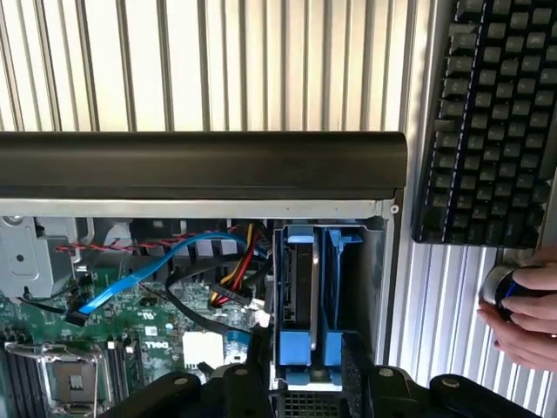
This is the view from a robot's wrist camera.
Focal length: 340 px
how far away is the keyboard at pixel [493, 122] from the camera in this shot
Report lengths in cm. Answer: 32.3 centimeters
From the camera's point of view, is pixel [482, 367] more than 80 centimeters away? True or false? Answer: false
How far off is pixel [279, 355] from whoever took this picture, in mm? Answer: 240 millimeters
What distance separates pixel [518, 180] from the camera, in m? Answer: 0.332 meters
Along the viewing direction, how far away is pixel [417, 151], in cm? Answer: 35.8 centimeters
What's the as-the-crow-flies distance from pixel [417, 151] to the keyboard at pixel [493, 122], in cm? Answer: 7.2 centimeters
